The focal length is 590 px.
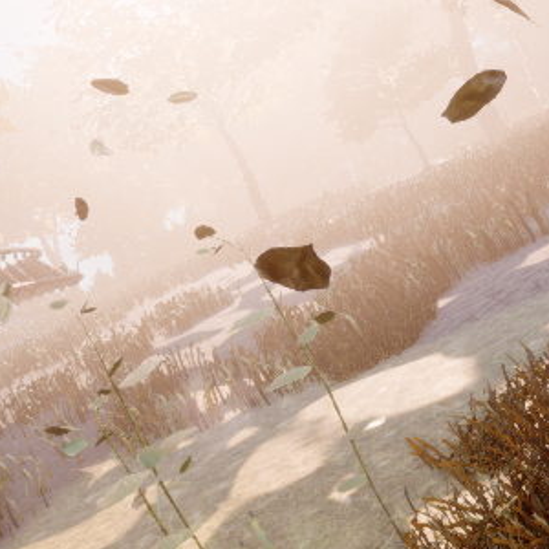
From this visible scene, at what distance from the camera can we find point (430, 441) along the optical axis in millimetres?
6949

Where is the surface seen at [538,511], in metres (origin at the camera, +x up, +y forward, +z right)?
(-1.67, 4.35, 1.82)

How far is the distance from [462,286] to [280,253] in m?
13.9

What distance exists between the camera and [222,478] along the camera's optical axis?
954 cm

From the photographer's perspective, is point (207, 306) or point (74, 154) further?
point (74, 154)

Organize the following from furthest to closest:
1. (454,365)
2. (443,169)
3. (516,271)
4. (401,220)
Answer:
(443,169)
(401,220)
(516,271)
(454,365)

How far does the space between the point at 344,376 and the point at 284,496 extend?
442 centimetres

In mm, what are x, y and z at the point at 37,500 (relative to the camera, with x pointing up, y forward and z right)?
(-5467, 13371, -5766)

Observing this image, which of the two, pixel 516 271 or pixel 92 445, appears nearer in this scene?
pixel 516 271

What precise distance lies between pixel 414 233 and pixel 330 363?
13.8 meters

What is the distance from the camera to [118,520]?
10179 millimetres

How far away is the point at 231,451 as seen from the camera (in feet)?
35.9

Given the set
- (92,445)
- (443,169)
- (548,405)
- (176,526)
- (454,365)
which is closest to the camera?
(548,405)

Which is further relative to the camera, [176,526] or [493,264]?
[493,264]

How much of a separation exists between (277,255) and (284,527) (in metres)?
5.34

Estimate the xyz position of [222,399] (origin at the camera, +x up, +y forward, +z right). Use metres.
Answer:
(-3.28, 15.16, -1.44)

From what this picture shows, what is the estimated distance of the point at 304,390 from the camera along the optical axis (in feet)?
42.0

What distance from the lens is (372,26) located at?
4521 centimetres

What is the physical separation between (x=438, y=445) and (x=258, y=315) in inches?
119

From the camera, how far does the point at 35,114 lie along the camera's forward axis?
7028 centimetres

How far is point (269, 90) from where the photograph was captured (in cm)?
4682

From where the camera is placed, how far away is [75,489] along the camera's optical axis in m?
13.3

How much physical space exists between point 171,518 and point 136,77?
33156mm
